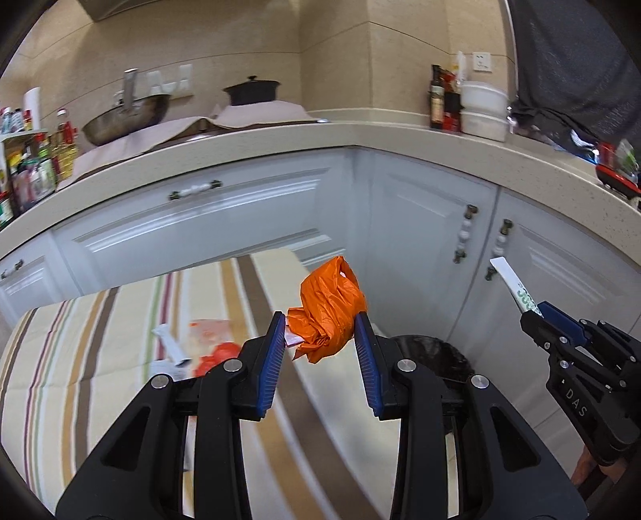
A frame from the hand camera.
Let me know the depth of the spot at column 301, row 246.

About 69.1 cm.

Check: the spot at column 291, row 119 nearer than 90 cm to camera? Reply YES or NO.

YES.

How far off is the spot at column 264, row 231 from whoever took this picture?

About 60.7 cm.

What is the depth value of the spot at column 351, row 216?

About 72.4 cm.

